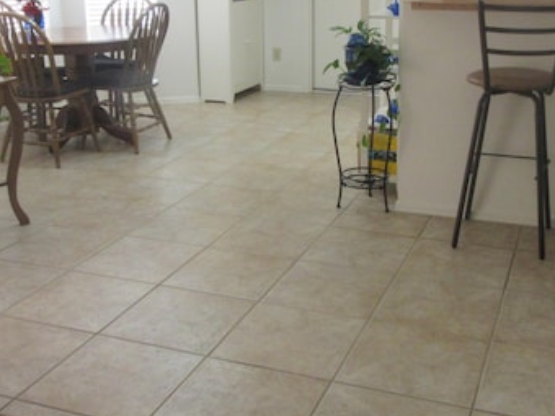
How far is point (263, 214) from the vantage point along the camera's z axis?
3825 mm

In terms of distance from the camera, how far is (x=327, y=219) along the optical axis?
3.74 metres

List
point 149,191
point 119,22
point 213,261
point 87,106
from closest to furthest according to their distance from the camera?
point 213,261 < point 149,191 < point 87,106 < point 119,22

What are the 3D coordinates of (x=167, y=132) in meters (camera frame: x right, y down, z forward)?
(-0.76, -0.52, 5.30)

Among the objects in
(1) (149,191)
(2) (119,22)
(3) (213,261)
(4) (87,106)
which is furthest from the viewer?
(2) (119,22)

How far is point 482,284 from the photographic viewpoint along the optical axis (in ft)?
9.90

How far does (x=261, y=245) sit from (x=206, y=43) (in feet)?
10.6

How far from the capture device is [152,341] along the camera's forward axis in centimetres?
263

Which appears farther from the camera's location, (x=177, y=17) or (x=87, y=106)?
(x=177, y=17)

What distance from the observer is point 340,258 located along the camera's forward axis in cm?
328

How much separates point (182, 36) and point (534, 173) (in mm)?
3553

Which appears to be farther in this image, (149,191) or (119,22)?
(119,22)

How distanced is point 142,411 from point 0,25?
298 cm

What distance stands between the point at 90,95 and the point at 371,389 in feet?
11.3

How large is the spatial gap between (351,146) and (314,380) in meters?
2.78

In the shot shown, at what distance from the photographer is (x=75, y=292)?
301 centimetres

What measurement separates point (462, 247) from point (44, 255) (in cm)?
182

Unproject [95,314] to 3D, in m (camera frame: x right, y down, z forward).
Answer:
(-0.66, 0.38, 2.83)

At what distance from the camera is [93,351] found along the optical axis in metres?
2.57

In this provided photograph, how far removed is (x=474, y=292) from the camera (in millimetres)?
2951

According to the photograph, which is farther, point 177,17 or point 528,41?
point 177,17

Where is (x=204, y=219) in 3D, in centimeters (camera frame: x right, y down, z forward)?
(-35, 5, 377)

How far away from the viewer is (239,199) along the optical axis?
160 inches
